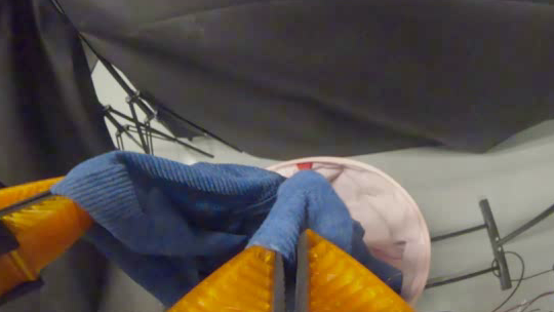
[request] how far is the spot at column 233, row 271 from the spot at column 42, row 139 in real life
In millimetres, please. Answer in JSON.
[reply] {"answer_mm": 784}
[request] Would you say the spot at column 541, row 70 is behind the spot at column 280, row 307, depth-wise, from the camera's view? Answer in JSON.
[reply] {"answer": true}
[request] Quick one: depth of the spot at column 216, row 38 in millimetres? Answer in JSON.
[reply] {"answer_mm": 626}
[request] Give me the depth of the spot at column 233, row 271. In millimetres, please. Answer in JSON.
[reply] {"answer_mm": 114}
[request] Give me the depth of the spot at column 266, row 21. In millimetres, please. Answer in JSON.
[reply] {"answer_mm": 565}
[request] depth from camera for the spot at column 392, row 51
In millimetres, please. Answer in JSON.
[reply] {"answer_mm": 574}
